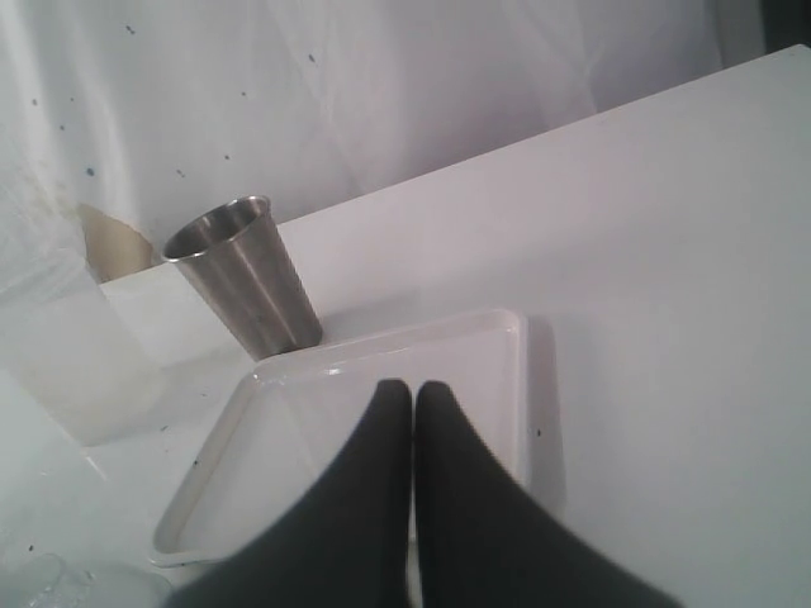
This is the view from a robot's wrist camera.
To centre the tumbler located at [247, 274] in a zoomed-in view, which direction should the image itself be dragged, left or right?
right
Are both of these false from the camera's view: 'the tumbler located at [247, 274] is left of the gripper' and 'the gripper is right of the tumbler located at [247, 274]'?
no
